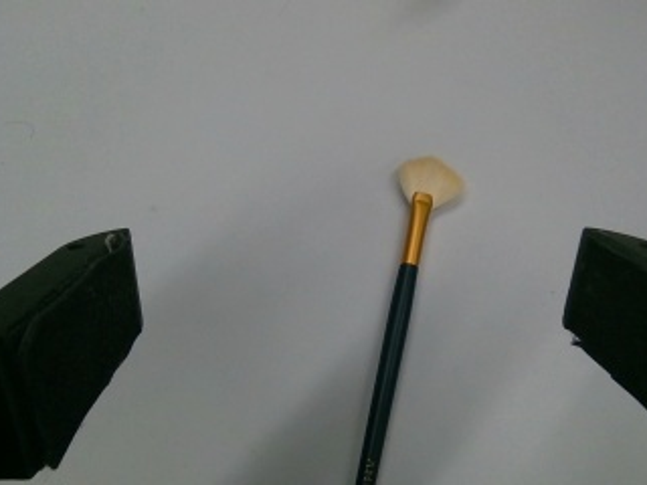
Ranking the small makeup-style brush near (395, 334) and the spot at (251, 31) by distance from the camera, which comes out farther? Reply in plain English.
Of the small makeup-style brush near (395, 334) and the spot at (251, 31), the one with the larger depth is the spot at (251, 31).
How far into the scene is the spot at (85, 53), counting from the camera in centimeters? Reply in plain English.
The distance between the camera and the spot at (85, 53) comes out to 23.4 cm.
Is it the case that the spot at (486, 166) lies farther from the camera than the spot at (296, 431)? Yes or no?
yes
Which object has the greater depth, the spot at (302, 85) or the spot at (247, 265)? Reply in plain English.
Given the spot at (302, 85) and the spot at (247, 265), the farther one from the lens is the spot at (302, 85).
